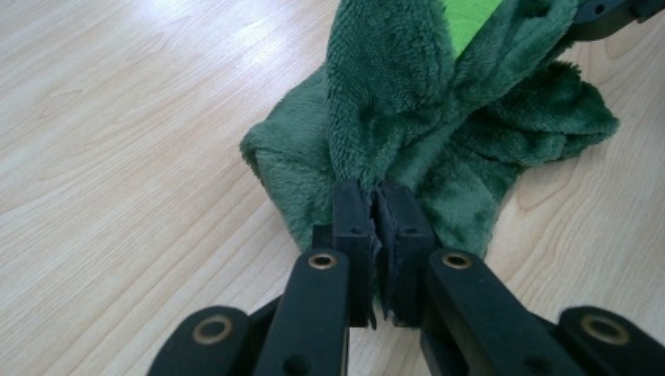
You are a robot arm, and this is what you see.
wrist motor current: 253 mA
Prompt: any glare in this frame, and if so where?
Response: Yes, there's bright glare on the surface toward the upper left.

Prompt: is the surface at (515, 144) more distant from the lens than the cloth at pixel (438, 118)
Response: Yes.

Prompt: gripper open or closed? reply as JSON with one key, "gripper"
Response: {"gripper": "closed"}

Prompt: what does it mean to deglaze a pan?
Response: Loosening browned bits with liquid

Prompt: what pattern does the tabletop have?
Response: Light wood grain

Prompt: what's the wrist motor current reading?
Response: The wrist motor current is 253 mA.

